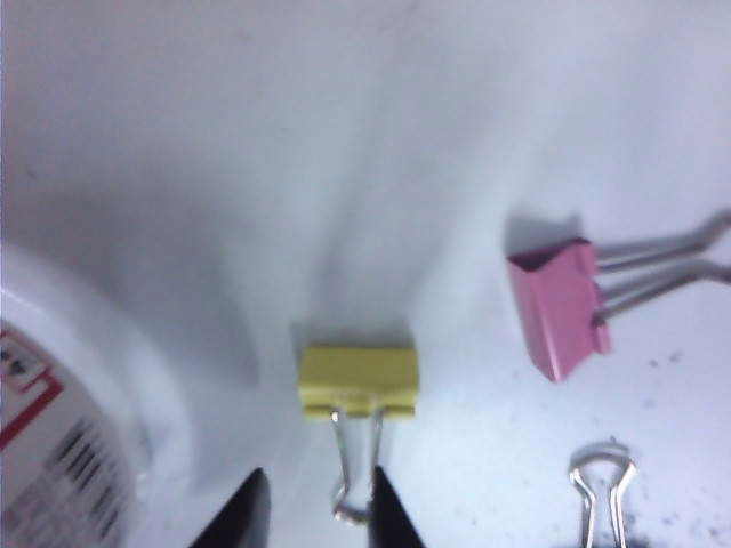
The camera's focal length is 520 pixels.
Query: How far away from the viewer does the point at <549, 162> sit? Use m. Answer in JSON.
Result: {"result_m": 0.106}
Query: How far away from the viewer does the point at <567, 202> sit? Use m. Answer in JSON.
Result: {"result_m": 0.109}
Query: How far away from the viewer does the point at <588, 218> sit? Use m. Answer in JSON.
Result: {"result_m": 0.110}
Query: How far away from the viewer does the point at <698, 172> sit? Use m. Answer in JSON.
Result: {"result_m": 0.107}
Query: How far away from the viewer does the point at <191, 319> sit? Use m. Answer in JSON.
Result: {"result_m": 0.118}
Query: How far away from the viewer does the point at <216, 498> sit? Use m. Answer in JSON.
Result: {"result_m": 0.136}
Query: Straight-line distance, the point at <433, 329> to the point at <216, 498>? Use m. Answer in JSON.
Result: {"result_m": 0.074}
